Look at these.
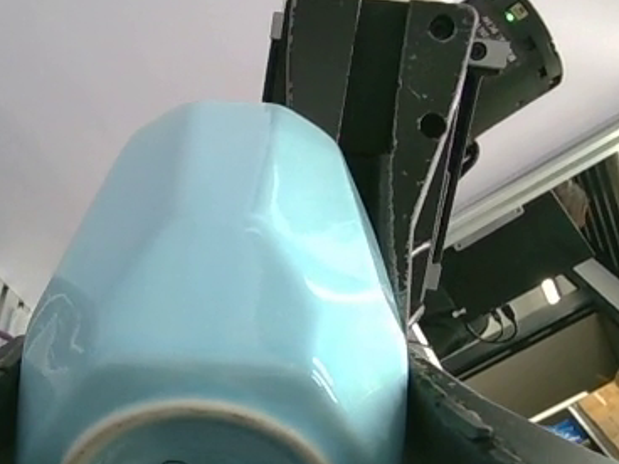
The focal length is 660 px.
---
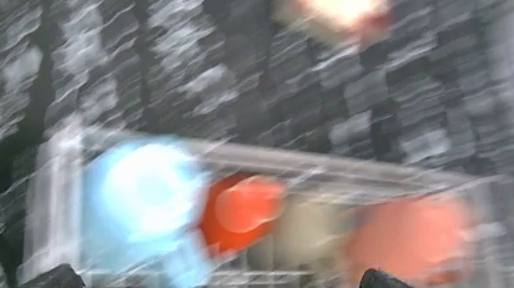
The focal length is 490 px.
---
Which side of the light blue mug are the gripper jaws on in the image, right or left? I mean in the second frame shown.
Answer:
right
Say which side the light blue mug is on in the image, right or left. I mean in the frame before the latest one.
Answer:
left
